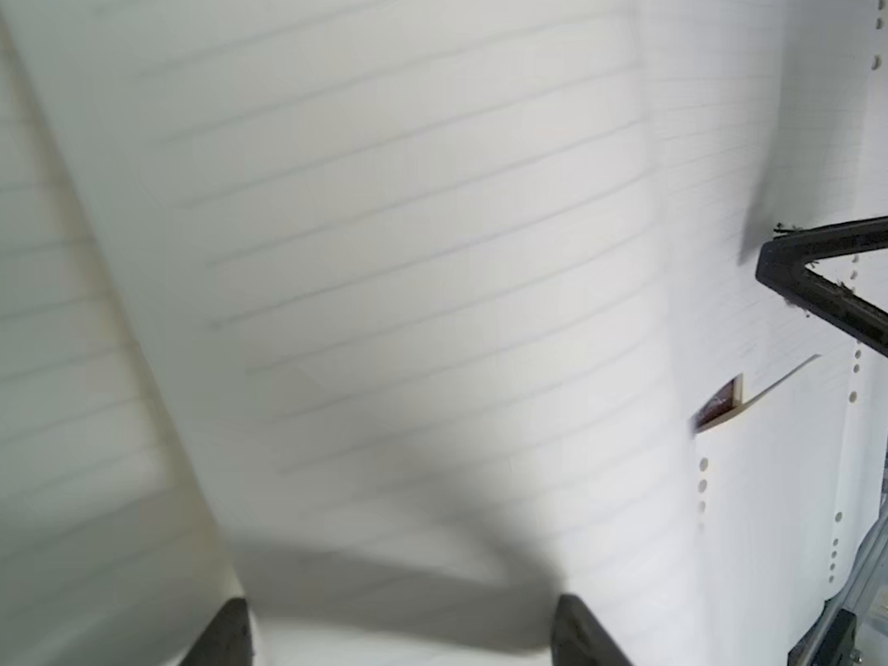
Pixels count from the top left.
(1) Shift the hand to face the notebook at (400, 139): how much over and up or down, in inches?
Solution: 0.0 left / 2.9 up
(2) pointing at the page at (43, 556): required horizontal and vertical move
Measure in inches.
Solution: 2.2 left / 0.6 up
